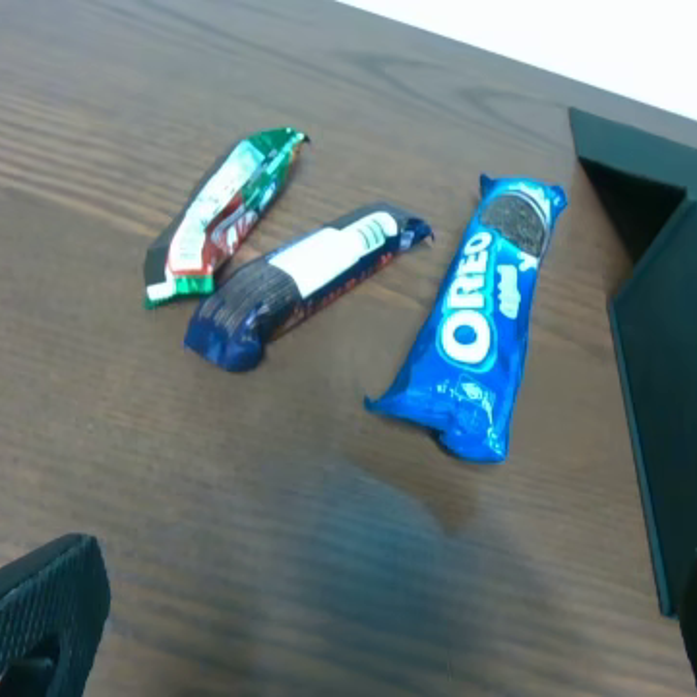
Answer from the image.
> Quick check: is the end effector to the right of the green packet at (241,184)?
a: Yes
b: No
a: Yes
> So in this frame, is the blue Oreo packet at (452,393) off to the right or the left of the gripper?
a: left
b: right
b: right
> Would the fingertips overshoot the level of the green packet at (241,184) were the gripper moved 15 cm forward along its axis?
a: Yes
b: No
b: No
